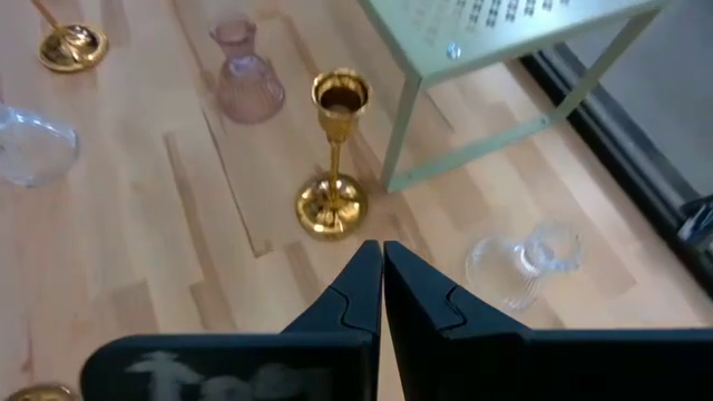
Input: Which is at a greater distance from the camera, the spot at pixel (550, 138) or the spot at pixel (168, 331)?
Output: My answer is the spot at pixel (550, 138).
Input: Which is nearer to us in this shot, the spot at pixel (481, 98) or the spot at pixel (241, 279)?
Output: It's the spot at pixel (241, 279).
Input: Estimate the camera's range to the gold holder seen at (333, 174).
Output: Maybe 27.3 centimetres.
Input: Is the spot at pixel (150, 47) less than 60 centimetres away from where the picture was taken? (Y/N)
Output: Y.
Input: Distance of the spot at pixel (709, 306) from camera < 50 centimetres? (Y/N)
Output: Y.
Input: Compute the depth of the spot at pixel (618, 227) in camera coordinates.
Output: 35.0 centimetres.
